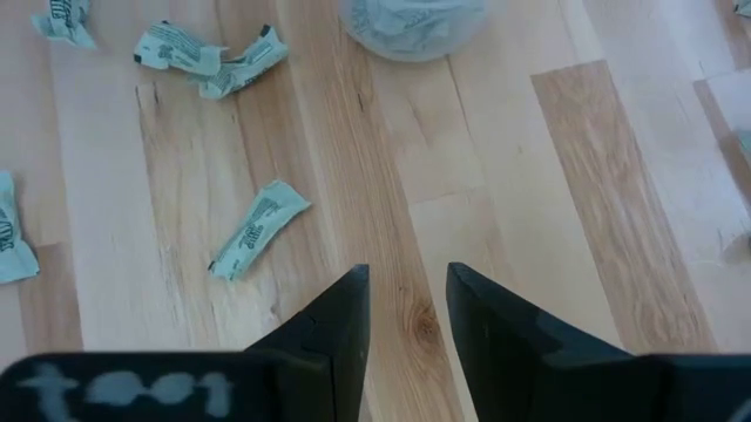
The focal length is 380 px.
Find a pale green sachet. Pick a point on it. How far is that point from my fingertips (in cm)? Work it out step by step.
Where the fingertips would meet: at (413, 281), depth ≈ 11.0 cm
Pale green sachet: at (279, 203), depth ≈ 19.8 cm
Ahead = object depth − fingertip depth = 19.8 − 11.0 = 8.8 cm
Right of the fingertips ≈ -6.1 cm
Down from the fingertips ≈ -2.5 cm
Total distance = √(ahead² + right² + down²) = √(8.8² + (-6.1)² + (-2.5)²) = 11.0 cm
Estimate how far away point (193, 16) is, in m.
0.220
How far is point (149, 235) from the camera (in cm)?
19.7
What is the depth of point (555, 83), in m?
0.215
